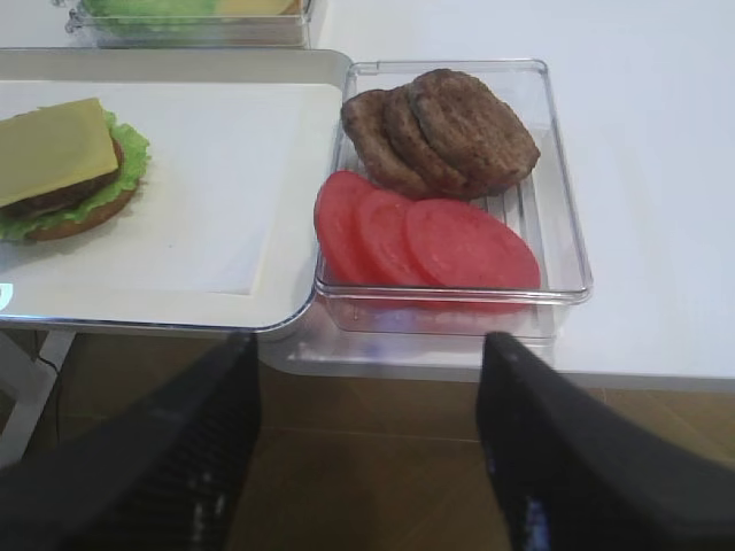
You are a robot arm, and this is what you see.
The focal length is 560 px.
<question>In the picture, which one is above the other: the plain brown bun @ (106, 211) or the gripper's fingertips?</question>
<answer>the plain brown bun @ (106, 211)</answer>
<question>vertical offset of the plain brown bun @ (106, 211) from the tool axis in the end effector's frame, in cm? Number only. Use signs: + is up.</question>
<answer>-4</answer>
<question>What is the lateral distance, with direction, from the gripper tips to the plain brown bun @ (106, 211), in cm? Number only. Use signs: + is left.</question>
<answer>+17</answer>
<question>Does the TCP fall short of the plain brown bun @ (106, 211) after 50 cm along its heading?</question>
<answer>no</answer>
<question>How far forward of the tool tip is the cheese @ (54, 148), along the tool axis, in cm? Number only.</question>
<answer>27</answer>
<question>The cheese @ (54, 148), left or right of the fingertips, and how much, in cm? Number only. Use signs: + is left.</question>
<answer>+20</answer>
